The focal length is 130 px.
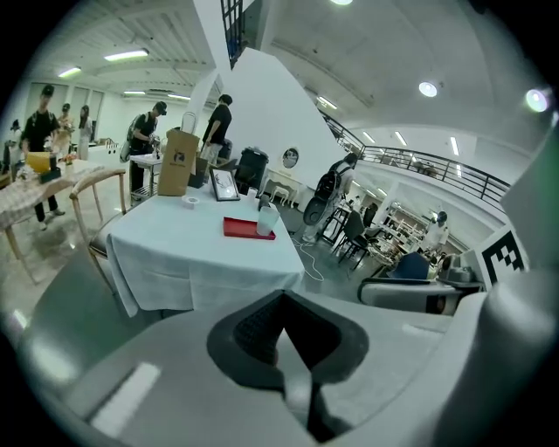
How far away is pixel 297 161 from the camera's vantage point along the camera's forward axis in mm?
3349

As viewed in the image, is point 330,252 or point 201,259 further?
point 330,252

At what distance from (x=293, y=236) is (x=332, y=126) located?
4339 millimetres

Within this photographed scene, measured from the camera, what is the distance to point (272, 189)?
3.364m

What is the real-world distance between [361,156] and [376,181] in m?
1.181

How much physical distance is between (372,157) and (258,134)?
13.702 feet

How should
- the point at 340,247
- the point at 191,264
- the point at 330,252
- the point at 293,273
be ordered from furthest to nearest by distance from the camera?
the point at 340,247
the point at 330,252
the point at 293,273
the point at 191,264

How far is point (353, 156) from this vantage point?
1.684 m

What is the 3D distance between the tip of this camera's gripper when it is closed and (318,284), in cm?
148.4

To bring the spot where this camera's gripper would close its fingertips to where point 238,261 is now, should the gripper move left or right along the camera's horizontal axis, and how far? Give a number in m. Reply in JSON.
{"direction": "left", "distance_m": 0.123}

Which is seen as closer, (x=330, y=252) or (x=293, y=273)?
(x=293, y=273)

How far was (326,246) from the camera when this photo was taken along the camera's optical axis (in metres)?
2.347

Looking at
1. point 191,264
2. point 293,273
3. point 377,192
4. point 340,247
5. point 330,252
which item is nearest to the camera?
point 191,264

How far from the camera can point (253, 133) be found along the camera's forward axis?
2756 mm

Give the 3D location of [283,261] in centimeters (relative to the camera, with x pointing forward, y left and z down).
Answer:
(42.2, -0.9, 12.1)

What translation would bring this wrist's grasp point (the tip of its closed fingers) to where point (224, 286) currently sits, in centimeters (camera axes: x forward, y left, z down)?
(23.0, 17.0, 12.5)

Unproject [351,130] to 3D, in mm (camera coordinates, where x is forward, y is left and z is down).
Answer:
(3982, -2666, -3553)

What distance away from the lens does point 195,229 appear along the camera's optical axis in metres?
0.381

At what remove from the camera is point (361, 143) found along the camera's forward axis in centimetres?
417.6

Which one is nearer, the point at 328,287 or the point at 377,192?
the point at 328,287

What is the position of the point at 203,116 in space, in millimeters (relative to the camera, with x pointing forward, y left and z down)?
(2367, 1837, -2604)

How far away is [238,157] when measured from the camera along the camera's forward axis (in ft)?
9.466

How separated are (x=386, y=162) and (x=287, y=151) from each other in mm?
3740

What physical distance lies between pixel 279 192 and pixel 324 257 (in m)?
2.069

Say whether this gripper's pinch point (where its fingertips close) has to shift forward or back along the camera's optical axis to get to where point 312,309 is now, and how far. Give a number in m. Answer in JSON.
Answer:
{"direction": "back", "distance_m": 0.038}

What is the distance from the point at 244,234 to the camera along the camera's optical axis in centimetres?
44.6

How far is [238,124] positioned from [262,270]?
3.448 metres
